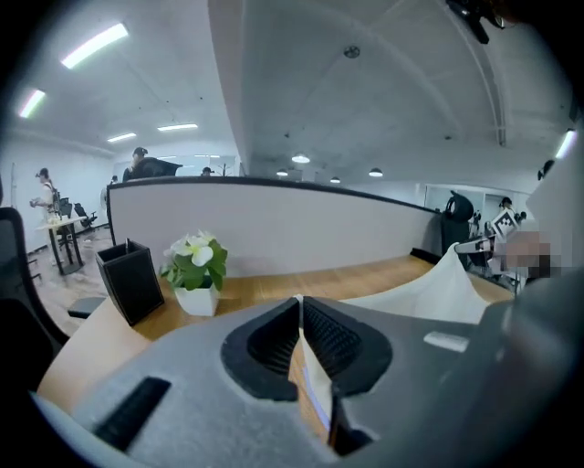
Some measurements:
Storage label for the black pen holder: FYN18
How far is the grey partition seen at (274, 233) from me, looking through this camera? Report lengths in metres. 0.339
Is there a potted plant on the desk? Yes, there is.
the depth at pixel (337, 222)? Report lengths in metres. 0.390
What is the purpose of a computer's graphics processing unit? A graphics processing unit performs many calculations in parallel, chiefly to render images and video.
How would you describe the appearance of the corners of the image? The corners are dark, as is typical of a wide-angle lens with vignetting.
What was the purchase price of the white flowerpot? The price of the flowerpot cannot be determined from the photo.
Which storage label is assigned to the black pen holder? The black pen holder is assigned the storage label FYN18.
